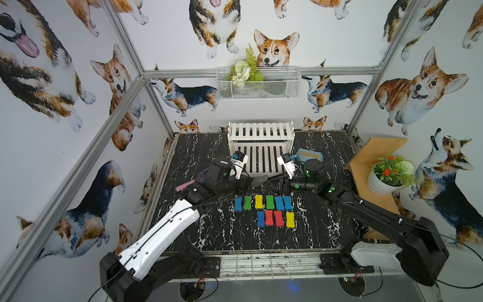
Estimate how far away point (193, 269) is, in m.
0.645
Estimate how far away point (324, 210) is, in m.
0.909
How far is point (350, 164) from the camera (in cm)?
99.1
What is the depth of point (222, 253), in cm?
80.1
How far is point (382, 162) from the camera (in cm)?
79.9
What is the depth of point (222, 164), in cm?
55.2
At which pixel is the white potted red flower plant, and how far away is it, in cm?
(386, 177), 77.7 cm
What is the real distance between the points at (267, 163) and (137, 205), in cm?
65.6
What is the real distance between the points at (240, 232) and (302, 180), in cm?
39.3
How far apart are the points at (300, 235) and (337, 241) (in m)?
0.161
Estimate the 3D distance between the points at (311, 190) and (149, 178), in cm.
84.2
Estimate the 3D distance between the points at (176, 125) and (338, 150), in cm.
104.3
